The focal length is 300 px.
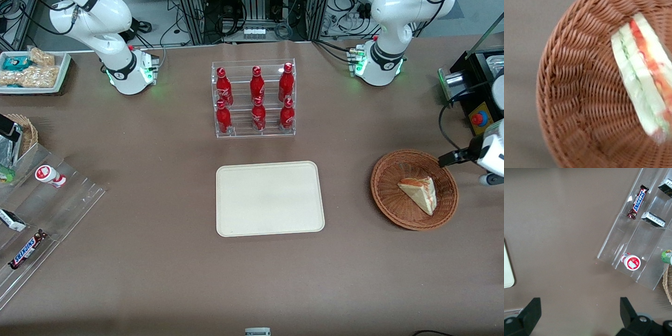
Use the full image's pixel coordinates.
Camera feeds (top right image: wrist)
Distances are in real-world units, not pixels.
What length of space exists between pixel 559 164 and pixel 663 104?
16.1cm

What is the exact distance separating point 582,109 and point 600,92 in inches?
1.32

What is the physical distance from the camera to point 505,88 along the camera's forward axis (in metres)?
0.421

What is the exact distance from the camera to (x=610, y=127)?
1.263 ft

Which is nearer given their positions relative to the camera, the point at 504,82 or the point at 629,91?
the point at 629,91

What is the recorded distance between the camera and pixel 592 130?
392mm

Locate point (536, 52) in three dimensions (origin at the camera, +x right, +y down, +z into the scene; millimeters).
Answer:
(-62, -38, 402)

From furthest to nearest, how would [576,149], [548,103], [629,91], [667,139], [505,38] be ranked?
[505,38] > [576,149] > [548,103] > [629,91] > [667,139]

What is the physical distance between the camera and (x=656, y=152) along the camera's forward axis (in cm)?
37.6

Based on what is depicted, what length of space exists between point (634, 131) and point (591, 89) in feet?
0.246

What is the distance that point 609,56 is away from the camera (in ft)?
1.212

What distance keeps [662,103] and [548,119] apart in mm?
147

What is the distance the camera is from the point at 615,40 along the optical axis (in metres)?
0.351

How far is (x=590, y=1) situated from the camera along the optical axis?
322 millimetres

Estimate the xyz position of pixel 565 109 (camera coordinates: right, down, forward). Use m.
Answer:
(-0.026, 0.032, 0.375)

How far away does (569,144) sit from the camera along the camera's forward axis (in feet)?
1.219

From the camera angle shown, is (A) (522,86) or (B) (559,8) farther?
(A) (522,86)

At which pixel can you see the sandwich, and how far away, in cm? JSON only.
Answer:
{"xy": [654, 89], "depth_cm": 27.2}
